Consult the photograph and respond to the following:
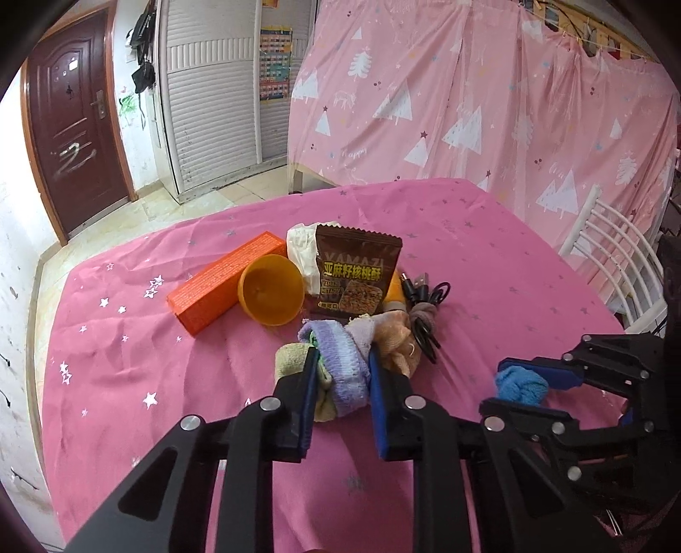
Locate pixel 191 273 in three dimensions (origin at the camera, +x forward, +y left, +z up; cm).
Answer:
(18.2, 11.9, 1.3)

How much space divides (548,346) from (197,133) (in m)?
2.06

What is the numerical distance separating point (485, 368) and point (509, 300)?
8.0 centimetres

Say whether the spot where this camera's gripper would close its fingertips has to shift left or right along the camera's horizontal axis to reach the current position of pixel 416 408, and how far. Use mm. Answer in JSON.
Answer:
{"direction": "right", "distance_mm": 23}

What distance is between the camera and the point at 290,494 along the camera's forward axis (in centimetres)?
9.3

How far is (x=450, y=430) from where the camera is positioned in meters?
0.06

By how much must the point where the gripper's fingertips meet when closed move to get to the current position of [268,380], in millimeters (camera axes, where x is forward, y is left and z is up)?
(4, 40, -15)

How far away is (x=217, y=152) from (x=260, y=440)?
2098 mm

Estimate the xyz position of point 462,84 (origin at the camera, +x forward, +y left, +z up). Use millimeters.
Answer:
(774, -514, 878)

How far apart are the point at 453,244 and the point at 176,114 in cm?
189.5

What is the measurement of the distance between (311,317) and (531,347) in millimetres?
168

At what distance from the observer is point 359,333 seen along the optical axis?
115 mm

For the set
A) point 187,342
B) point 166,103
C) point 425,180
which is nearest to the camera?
point 187,342

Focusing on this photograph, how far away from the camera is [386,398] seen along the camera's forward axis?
0.266 ft

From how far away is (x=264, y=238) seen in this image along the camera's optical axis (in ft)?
0.59

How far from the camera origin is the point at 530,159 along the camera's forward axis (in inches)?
30.95

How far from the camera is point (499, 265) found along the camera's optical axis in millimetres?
227

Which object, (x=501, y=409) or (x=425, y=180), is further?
(x=425, y=180)

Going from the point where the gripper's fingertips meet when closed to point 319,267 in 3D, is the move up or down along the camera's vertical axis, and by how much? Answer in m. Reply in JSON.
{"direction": "up", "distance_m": 0.047}

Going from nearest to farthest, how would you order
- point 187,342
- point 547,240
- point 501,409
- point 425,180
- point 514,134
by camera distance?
point 501,409, point 187,342, point 425,180, point 514,134, point 547,240

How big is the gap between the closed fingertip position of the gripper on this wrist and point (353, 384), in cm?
2.9

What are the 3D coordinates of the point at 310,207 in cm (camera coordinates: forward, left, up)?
(25.7, 3.3, 8.4)

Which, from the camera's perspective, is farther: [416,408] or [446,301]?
[446,301]

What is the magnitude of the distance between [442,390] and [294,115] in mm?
1687

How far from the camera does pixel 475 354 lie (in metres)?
0.16

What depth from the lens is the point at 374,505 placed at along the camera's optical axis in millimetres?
92

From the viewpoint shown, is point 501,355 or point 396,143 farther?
point 396,143
